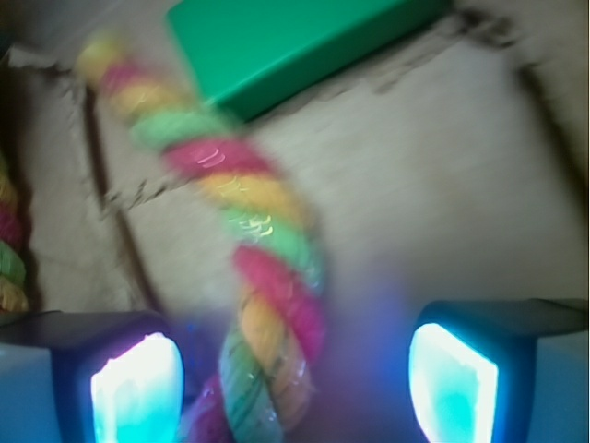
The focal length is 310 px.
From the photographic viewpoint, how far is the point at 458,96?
0.227 ft

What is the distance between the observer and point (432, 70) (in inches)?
2.77

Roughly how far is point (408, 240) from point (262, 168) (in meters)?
0.04

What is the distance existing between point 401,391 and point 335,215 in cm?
4.4

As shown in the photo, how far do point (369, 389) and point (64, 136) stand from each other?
0.349 ft

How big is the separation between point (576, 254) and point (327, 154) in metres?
0.06

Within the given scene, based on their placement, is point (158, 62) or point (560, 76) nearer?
point (560, 76)

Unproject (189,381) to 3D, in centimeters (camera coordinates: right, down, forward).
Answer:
(-2.2, 3.8, 7.3)

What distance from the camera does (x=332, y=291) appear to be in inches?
2.85

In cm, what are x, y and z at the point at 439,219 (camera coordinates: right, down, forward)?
(3.7, -0.2, 6.9)

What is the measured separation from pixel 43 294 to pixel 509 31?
138 mm

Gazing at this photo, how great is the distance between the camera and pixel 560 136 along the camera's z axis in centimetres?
6.0

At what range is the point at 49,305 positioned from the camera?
0.266 ft

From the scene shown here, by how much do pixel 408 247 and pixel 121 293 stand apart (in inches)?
2.84

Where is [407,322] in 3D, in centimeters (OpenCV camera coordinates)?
(2.9, 2.2, 6.9)

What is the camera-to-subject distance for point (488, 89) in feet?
0.22

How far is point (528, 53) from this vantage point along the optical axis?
6.2 cm

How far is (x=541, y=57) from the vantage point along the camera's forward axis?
61 mm

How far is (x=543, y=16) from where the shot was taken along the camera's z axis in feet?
0.20
